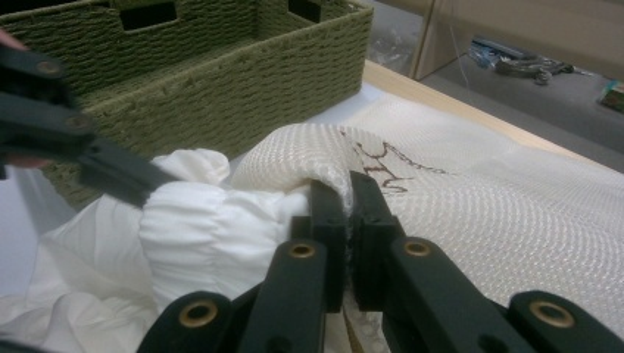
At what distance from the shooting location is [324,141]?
140 mm

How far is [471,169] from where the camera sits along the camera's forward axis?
340 millimetres

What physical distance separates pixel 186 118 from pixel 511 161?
34.1 cm

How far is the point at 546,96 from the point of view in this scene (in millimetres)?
1542

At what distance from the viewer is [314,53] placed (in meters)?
0.36

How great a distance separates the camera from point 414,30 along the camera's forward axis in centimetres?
181.1

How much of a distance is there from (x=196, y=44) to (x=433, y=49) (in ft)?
4.58

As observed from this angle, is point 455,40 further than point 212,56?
Yes

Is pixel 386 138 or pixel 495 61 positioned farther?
pixel 495 61

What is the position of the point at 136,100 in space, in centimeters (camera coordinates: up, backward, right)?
(6.1, -25.5, -14.1)

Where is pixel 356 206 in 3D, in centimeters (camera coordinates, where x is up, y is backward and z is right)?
(-0.8, -8.9, 1.3)

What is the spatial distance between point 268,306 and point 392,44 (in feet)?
6.54

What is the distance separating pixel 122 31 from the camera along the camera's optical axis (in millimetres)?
433

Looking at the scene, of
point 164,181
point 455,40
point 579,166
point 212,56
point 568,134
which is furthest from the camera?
point 455,40

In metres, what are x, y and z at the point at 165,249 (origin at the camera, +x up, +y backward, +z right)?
(-0.022, -0.098, -0.045)

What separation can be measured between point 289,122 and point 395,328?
0.34 meters

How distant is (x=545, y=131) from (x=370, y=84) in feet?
4.18

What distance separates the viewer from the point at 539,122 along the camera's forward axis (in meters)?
1.40

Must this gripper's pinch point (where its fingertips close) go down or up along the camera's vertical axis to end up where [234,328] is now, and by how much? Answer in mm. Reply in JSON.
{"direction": "down", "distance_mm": 21}

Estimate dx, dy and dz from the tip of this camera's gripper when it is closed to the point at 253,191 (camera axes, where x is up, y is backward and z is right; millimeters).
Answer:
(1, -2, -29)

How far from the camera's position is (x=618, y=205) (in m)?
0.30

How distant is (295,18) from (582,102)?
165.9 cm

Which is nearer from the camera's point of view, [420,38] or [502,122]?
[502,122]

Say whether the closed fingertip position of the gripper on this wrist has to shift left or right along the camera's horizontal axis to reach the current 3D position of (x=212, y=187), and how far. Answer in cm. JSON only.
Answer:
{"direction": "left", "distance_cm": 4.4}

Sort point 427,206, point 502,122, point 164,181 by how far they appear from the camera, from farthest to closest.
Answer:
point 502,122 → point 427,206 → point 164,181

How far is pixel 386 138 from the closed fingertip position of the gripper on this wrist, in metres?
0.28

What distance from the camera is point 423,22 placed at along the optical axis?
1.48 m
